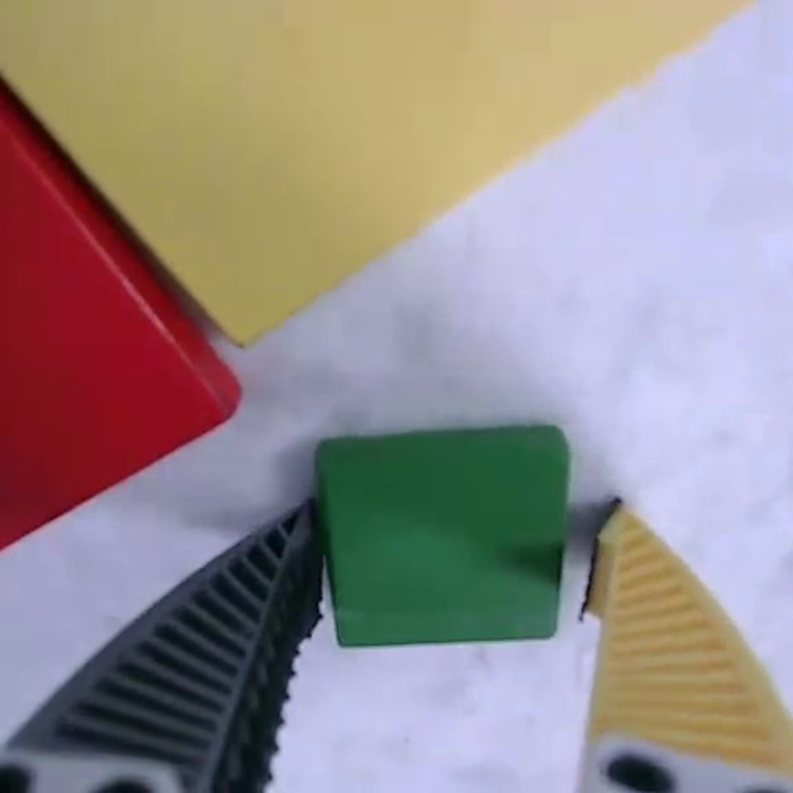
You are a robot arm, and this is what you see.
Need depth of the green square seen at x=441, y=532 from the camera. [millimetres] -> Around 109 mm
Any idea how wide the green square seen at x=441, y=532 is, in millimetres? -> Around 36 mm
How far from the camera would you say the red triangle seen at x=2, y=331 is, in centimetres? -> Around 9.4 cm
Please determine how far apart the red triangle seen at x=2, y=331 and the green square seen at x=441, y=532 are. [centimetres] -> Around 6.5 cm
